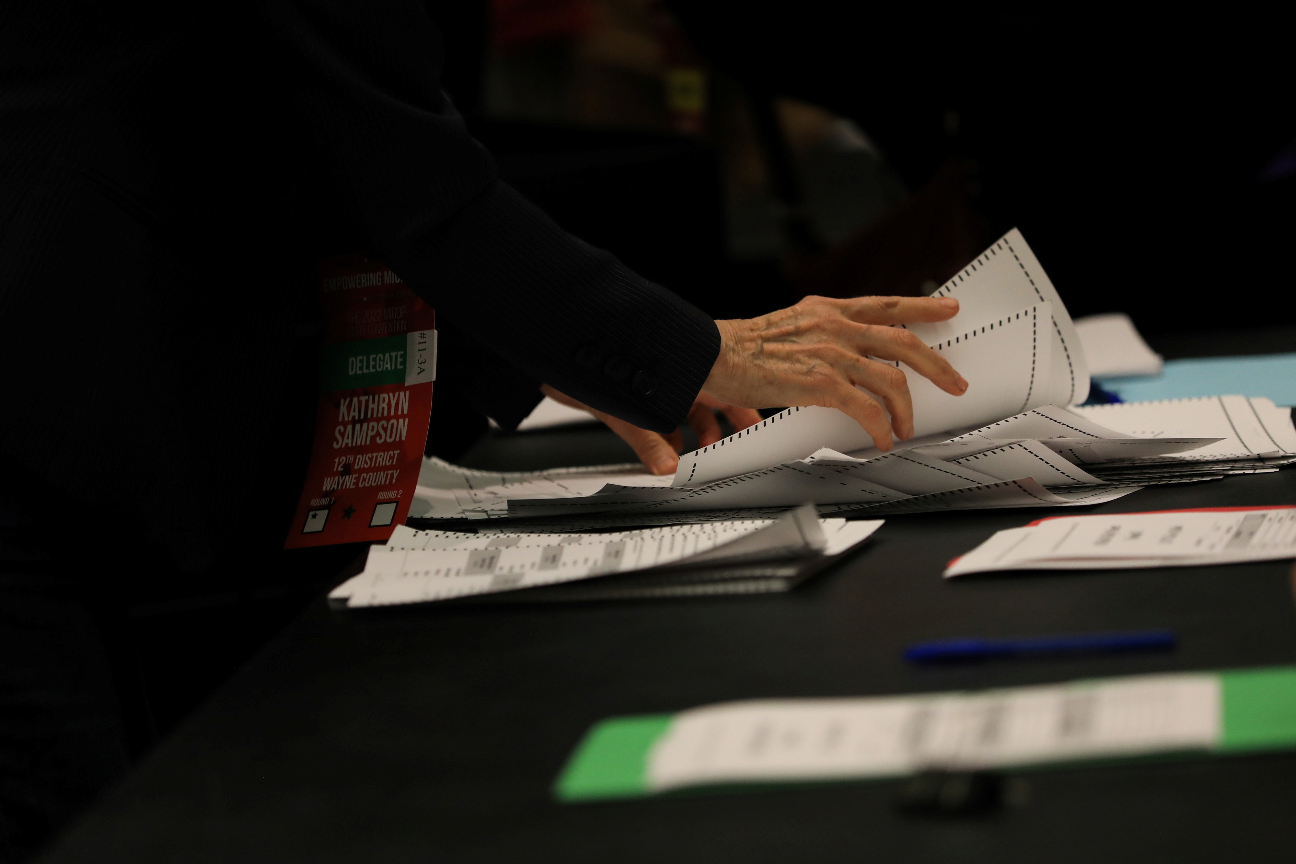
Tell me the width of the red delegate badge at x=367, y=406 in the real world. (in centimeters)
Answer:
About 8.1 cm
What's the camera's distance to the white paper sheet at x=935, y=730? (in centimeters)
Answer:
About 74.4 cm
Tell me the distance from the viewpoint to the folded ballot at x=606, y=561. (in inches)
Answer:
About 38.5 in
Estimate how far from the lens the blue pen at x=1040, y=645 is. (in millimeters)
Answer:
About 808 mm
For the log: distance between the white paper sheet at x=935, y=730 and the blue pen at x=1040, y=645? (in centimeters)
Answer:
About 9.5 cm
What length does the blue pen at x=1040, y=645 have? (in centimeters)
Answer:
About 13.4 cm
